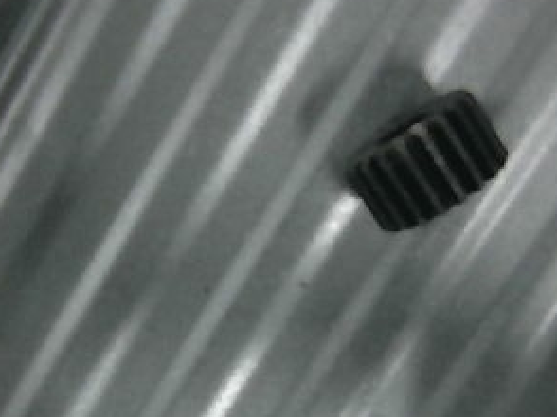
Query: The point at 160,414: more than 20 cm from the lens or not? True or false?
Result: False.
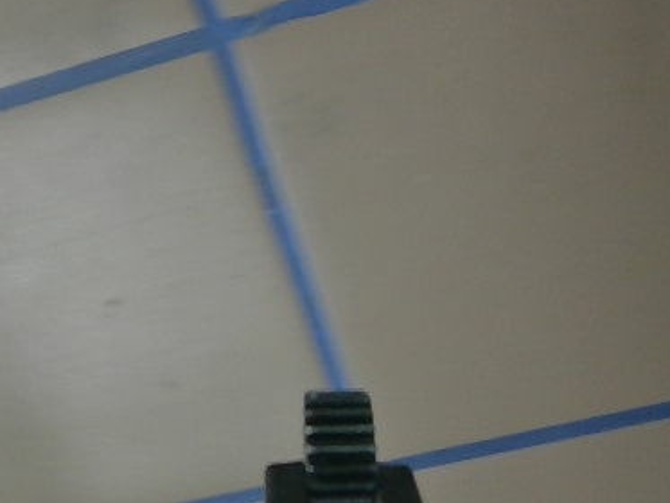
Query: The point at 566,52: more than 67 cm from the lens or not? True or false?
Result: False.
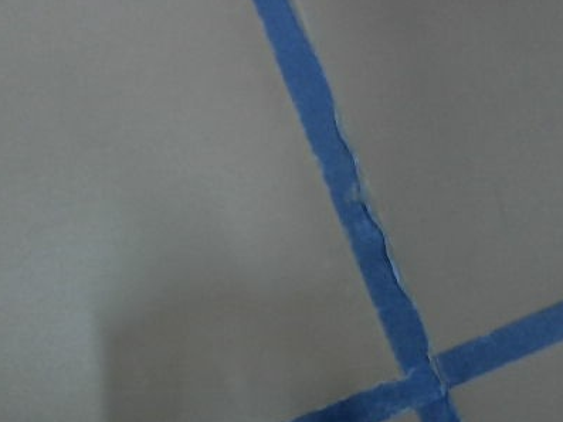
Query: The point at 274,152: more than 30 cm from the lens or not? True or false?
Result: False.
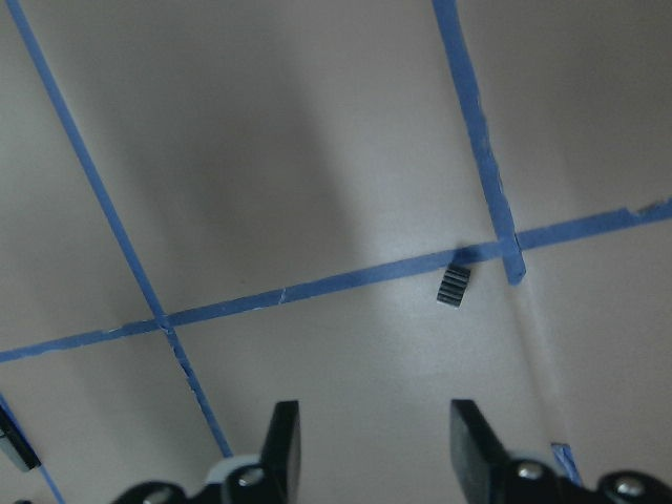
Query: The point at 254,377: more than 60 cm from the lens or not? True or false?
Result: False.
